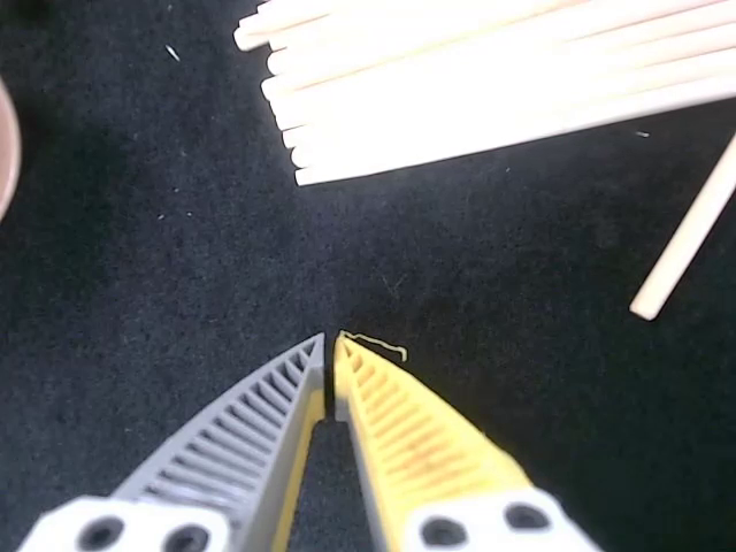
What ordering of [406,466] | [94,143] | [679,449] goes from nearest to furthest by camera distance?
[406,466] < [679,449] < [94,143]

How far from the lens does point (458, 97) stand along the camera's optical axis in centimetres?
12.8

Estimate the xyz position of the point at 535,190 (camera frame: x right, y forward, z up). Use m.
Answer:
(0.044, 0.129, 0.020)

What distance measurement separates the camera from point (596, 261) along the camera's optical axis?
0.414 feet

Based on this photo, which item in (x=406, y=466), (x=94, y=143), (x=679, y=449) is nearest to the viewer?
(x=406, y=466)

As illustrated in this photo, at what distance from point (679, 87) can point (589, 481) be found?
96 mm

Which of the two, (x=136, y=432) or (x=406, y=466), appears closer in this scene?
(x=406, y=466)

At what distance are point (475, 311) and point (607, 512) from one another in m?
0.06

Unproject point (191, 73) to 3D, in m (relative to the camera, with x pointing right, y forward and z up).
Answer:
(-0.045, 0.144, 0.054)

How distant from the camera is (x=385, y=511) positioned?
0.269 ft

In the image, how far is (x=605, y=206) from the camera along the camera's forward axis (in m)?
0.13

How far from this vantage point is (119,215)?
14.4cm

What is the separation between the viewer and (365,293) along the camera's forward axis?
0.13m

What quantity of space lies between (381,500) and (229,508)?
0.078 ft

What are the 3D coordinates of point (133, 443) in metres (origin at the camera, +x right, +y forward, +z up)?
(-0.058, 0.139, -0.046)

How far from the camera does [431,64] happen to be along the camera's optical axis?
0.424 feet

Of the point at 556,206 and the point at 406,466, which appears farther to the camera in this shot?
the point at 556,206

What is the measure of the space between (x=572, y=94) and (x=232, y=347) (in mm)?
105

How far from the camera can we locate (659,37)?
0.12 metres

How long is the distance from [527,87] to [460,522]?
0.10m

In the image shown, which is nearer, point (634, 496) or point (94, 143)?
point (634, 496)

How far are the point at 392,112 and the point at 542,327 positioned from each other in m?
0.06

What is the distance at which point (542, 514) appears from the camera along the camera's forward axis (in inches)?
2.90
